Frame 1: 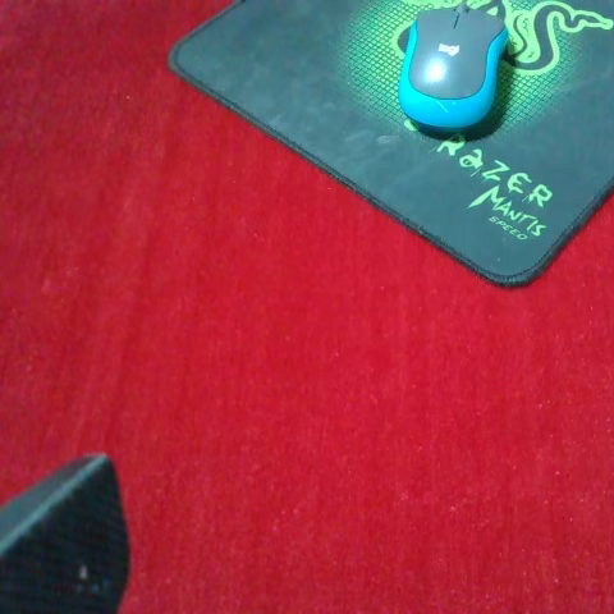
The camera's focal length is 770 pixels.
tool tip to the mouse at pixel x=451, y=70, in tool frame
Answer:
Right: 1.7 cm, up: 3.0 cm and forward: 34.1 cm
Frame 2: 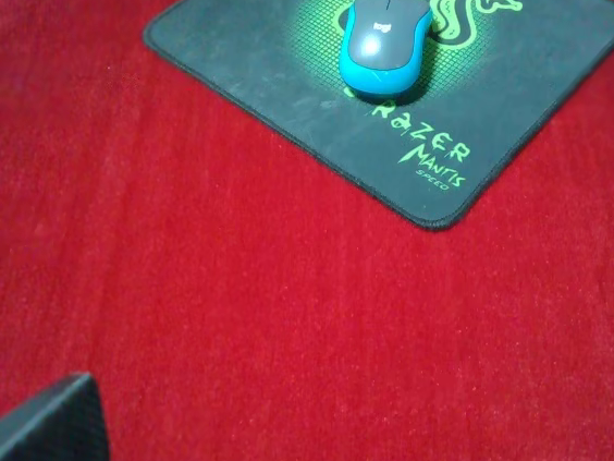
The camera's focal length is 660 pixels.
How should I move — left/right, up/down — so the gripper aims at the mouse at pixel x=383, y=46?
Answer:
Right: 1.7 cm and up: 3.0 cm
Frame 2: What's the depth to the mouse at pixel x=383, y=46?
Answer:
About 42.5 cm
